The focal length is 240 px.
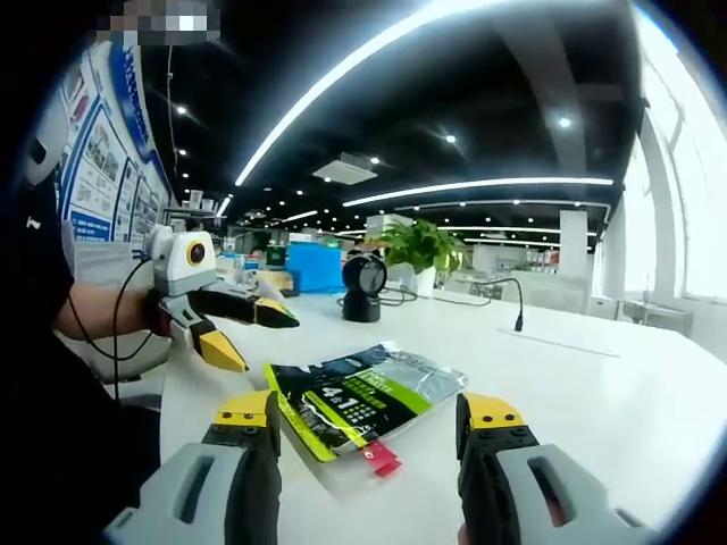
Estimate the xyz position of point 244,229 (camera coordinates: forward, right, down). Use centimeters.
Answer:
(570.5, -358.7, -137.1)

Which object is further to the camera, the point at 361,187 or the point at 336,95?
the point at 361,187

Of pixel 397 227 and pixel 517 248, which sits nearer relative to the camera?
pixel 397 227

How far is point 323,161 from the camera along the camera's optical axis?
404.6cm

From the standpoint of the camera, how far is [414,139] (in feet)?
10.207

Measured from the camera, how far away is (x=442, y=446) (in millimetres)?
137

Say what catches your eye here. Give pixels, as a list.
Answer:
- white table (591, 420)

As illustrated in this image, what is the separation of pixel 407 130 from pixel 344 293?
3.064 m

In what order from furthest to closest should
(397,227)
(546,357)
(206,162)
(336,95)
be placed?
(206,162) > (336,95) > (397,227) > (546,357)

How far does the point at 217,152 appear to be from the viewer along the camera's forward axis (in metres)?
3.306

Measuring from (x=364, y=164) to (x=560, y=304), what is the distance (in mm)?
3856

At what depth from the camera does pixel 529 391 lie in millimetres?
211

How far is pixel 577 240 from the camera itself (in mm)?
3661

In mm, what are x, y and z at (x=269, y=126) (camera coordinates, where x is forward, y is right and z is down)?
(2767, -1596, -2282)

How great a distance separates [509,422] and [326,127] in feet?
12.575

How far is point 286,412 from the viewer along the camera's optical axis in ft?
0.468

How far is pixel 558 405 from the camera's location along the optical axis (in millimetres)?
168

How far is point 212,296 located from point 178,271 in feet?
0.180
